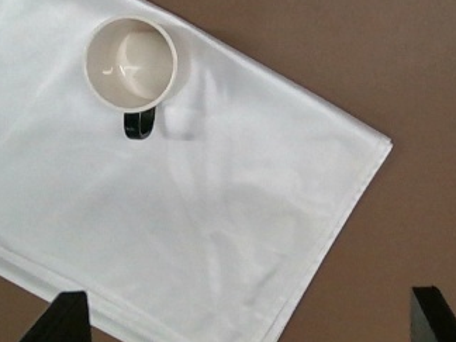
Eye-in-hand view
Query: Does the cloth near (x=4, y=124) come before or after the image centre in a left-to-right scan?
Result: Before
Query: A card covers exactly one half of the image, right or left. Which half must it be if the mug is hidden?
Result: Left
